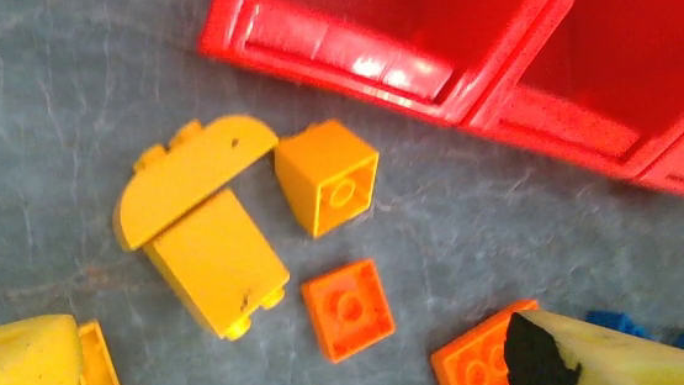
Is the end effector positioned to the right of the small yellow plastic block at x=327, y=168? -> nope
Can you tell me whether moving the gripper 50mm forward would bring its fingertips beyond the small yellow plastic block at x=327, y=168? -> nope
